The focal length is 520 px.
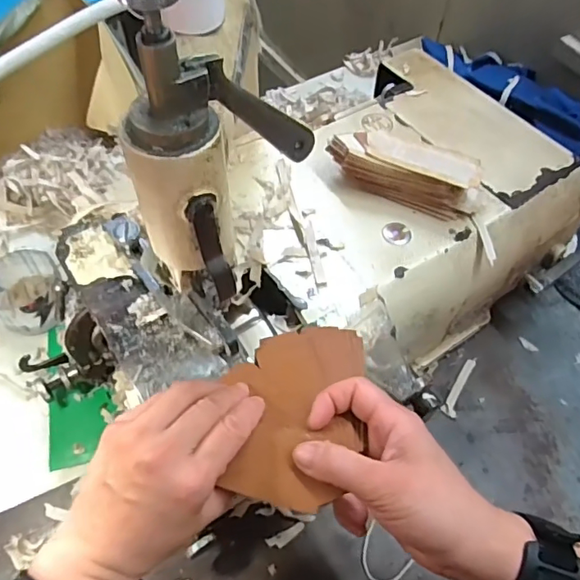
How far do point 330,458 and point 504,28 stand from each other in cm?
66.8

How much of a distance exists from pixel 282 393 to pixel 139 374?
0.097 meters

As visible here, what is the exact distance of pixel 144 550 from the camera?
0.892 feet

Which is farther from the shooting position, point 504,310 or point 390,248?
point 504,310

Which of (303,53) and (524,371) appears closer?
(524,371)

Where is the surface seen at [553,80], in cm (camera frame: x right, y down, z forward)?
(34.3, -27.2, 66.7)

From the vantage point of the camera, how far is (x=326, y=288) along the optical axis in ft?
1.321

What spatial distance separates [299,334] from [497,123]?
318 mm

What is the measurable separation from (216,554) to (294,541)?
64 mm

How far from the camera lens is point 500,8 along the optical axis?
68.9cm

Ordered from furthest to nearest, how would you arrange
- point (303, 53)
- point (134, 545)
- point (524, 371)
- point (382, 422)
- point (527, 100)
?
point (303, 53) > point (527, 100) > point (524, 371) > point (382, 422) > point (134, 545)

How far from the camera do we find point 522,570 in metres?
0.263

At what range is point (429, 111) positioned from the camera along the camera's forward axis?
526mm

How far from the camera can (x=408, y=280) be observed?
41.1 cm

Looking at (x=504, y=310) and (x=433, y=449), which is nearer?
(x=433, y=449)

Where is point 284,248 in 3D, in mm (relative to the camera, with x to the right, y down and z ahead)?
(-4, -34, 419)

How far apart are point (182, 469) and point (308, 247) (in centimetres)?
20.8

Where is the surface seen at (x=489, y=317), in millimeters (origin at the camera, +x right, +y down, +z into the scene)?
(209, 29, 536)

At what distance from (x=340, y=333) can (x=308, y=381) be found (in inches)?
1.82

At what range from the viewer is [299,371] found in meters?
0.361

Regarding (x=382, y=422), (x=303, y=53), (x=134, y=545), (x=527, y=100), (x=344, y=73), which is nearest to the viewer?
(x=134, y=545)

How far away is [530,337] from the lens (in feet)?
1.753

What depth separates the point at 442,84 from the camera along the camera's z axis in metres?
0.546
